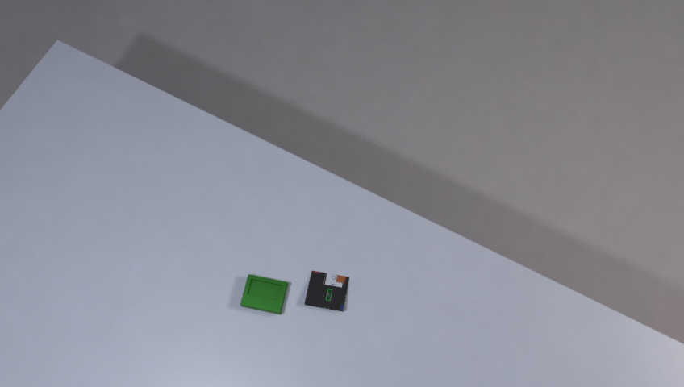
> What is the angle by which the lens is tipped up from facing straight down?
21 degrees.
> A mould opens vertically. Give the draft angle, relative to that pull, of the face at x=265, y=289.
90 degrees.
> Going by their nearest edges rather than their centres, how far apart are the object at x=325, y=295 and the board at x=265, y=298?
35 mm.
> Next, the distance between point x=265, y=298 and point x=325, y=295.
99 mm.
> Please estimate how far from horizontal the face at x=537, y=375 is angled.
0 degrees.
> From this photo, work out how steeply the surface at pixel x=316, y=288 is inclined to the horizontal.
12 degrees.
